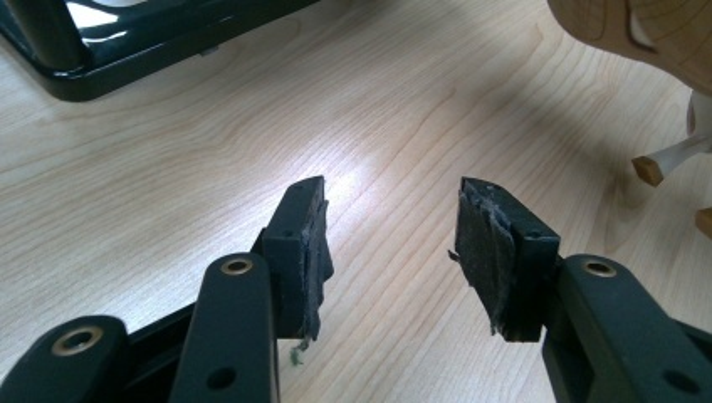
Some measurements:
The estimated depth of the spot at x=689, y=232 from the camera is 0.23 m.
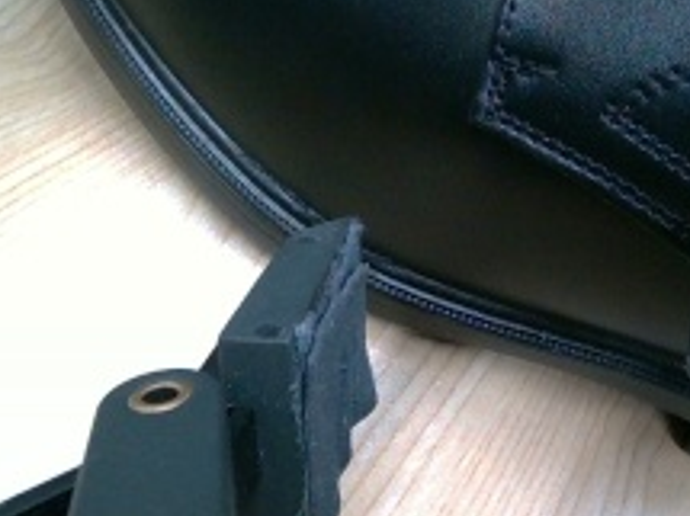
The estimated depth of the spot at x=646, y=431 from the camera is 0.15 m.
